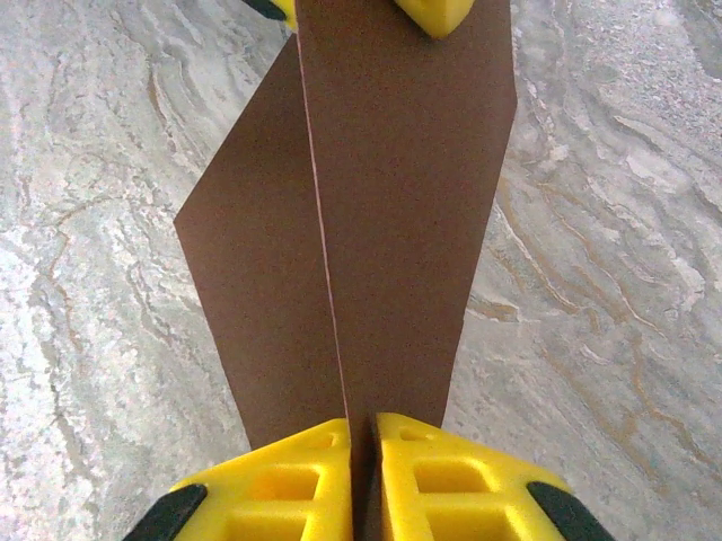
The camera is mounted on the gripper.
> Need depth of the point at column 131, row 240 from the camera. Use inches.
The point at column 131, row 240 sits about 5.3 inches away.
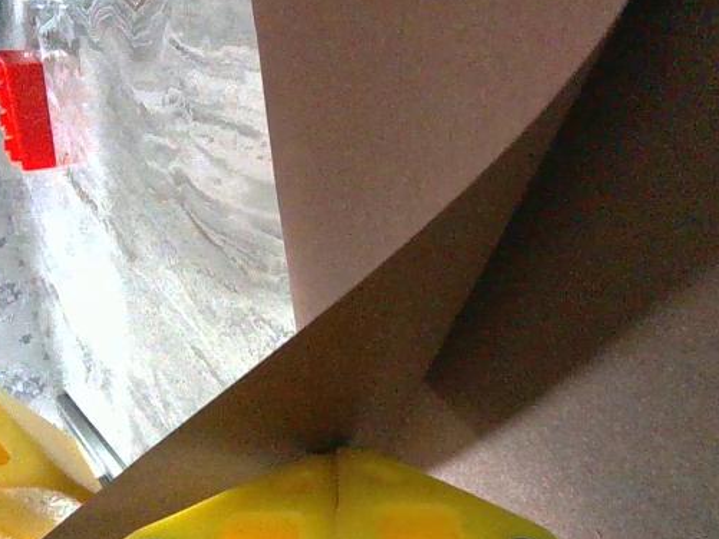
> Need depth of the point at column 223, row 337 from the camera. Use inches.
The point at column 223, row 337 sits about 7.6 inches away.
